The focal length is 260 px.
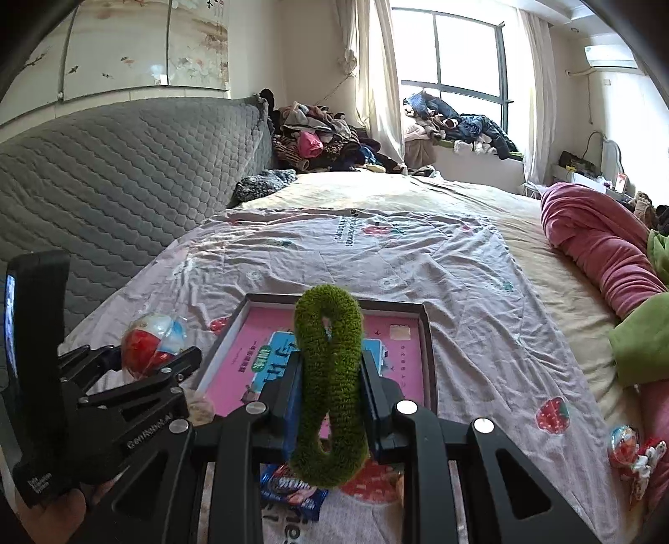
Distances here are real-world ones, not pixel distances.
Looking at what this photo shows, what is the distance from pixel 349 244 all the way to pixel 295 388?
0.552m

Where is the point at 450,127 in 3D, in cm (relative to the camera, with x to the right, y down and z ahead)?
(122.7, -171.3, 205.3)

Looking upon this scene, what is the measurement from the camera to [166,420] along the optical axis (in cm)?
10.0

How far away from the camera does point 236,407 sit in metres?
0.293

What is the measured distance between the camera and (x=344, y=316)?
11.7 cm

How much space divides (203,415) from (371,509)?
208 millimetres

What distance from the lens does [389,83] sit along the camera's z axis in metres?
1.722

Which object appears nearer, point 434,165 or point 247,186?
point 247,186

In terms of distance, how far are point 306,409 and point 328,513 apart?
0.623 ft

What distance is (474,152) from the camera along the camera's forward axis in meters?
2.045

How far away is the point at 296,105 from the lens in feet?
5.134

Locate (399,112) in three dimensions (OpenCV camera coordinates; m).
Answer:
(0.624, -1.657, 1.886)

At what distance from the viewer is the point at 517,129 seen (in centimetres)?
194.7

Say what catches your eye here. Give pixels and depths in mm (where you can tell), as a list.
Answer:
- fuzzy green ring (330, 377)
- grey quilted headboard (126, 168)
- green cloth (644, 339)
- blue snack packet (293, 494): 190 mm
- box (425, 335): 360 mm
- pink blanket (598, 247)

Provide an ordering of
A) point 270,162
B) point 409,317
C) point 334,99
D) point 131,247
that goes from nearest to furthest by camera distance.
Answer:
point 409,317 → point 131,247 → point 270,162 → point 334,99

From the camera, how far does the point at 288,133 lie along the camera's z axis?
1559 mm

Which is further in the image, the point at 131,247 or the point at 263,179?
the point at 263,179

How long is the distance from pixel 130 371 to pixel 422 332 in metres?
0.367
